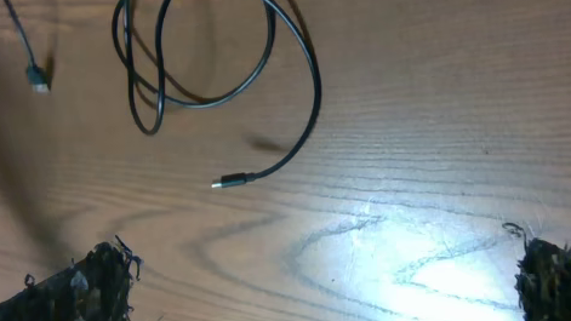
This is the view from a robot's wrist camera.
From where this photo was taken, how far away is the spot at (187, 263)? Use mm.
About 389 millimeters.
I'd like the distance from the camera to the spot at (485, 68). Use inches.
About 9.6 inches.
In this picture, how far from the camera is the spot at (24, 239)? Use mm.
About 491 millimeters.
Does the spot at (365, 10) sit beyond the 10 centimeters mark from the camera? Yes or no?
Yes.
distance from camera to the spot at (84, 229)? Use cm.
About 44.2 centimeters.
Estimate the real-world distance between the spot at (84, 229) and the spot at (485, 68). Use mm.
About 420 millimeters.
